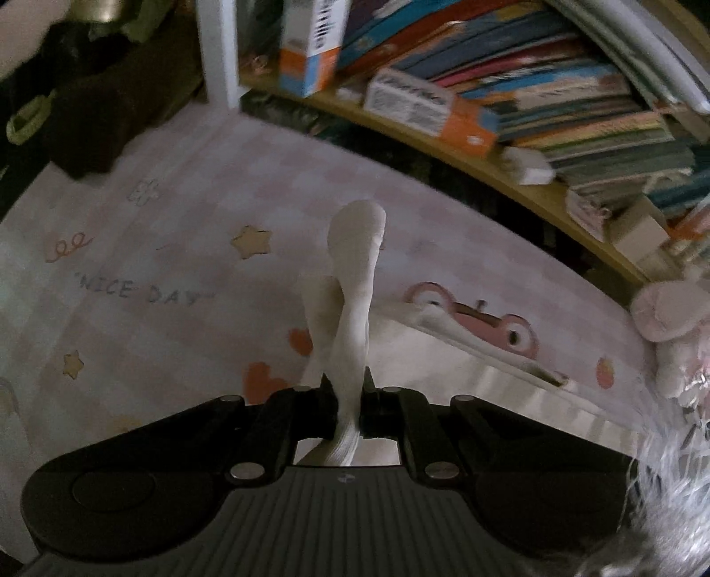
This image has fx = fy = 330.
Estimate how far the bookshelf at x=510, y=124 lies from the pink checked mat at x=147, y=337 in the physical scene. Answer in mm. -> about 432 mm
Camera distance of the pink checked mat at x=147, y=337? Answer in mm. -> about 232 mm
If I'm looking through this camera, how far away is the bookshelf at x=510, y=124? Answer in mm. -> about 318 mm
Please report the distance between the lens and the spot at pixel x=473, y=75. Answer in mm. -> about 281 mm
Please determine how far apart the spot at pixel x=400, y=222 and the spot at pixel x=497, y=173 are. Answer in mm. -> about 127 mm
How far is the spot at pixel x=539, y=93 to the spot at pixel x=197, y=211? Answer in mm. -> about 380 mm
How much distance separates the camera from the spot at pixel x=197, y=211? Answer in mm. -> about 286 mm
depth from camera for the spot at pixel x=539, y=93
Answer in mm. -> about 268 mm
